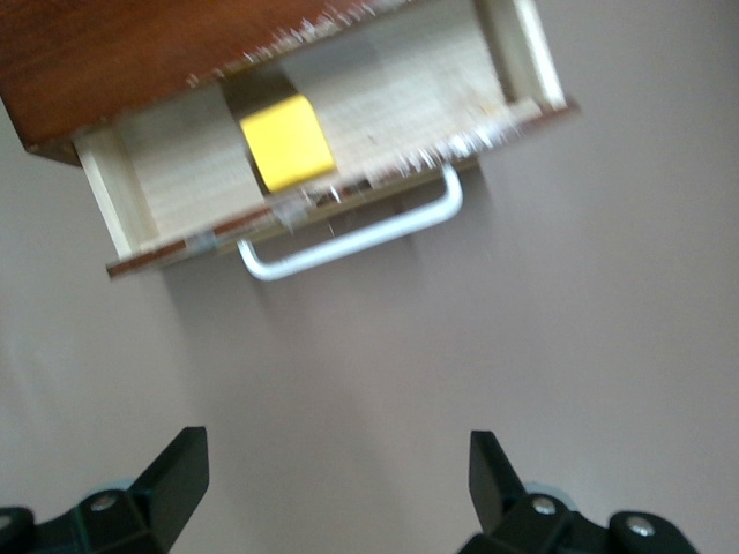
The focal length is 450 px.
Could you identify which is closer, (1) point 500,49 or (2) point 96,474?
(1) point 500,49

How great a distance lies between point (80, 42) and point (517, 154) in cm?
39.1

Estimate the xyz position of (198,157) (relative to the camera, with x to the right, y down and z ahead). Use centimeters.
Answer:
(-13.6, -9.5, 34.8)

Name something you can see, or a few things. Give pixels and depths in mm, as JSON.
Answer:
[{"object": "block", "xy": [285, 141], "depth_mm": 300}]

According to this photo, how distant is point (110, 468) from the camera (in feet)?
1.65

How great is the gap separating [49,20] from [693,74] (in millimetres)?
569

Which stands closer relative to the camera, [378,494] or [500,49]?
[500,49]

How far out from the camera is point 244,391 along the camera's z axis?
1.618 ft

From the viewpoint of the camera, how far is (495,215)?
1.570 feet

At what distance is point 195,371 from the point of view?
0.49 metres

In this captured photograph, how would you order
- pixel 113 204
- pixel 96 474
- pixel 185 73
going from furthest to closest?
pixel 96 474 > pixel 113 204 > pixel 185 73

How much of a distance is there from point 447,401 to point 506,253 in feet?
0.57

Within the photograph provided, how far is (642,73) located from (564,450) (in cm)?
41.4

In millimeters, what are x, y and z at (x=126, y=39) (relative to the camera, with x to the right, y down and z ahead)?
(-145, -141, 260)

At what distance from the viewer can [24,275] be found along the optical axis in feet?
1.61

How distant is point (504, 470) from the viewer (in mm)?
121

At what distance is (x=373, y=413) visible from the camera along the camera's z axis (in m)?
0.49

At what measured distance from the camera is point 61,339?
1.623ft
